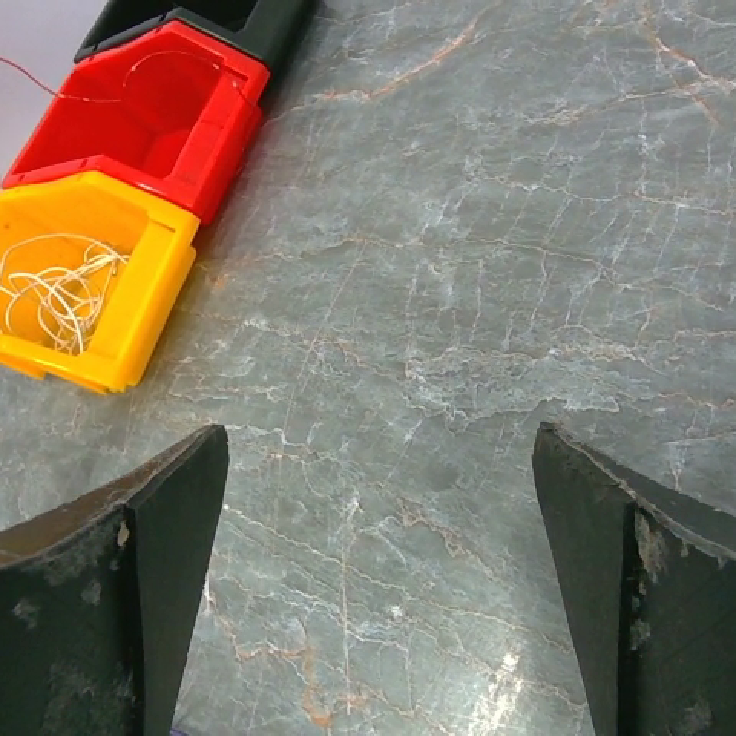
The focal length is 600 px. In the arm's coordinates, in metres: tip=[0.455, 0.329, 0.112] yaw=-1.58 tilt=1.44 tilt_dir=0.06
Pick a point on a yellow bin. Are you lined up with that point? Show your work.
Yellow bin: pixel (85, 206)
Spot straight below the gripper: (506, 533)
Error right in the picture ≈ -0.236 m
Error up in the picture ≈ 0.233 m
Picture right, in the arm's axes = (cos(yaw), sin(yaw)) = (cos(-1.58), sin(-1.58)) = (-0.009, -1.000)
Picture up, in the arm's axes = (-sin(yaw), cos(yaw)) = (1.000, -0.009)
Move = error right × picture right + error up × picture up = -0.236 × (-0.009, -1.000) + 0.233 × (1.000, -0.009) = (0.235, 0.234) m
New position = tip + move = (0.455, 0.329) + (0.235, 0.234) = (0.690, 0.563) m
Distance to move = √(0.235² + 0.234²) = 0.332 m
Lined up (within 0.02 m)? 0.332 ≥ 0.02, so no
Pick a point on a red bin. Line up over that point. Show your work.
Red bin: pixel (160, 114)
Spot straight below the gripper: (506, 533)
Error right in the picture ≈ -0.235 m
Error up in the picture ≈ 0.367 m
Picture right, in the arm's axes = (cos(yaw), sin(yaw)) = (cos(-1.58), sin(-1.58)) = (-0.009, -1.000)
Picture up, in the arm's axes = (-sin(yaw), cos(yaw)) = (1.000, -0.009)
Move = error right × picture right + error up × picture up = -0.235 × (-0.009, -1.000) + 0.367 × (1.000, -0.009) = (0.369, 0.232) m
New position = tip + move = (0.455, 0.329) + (0.369, 0.232) = (0.824, 0.561) m
Distance to move = √(0.369² + 0.232²) = 0.436 m
Lined up before the move (within 0.02 m)? 0.436 ≥ 0.02, so no
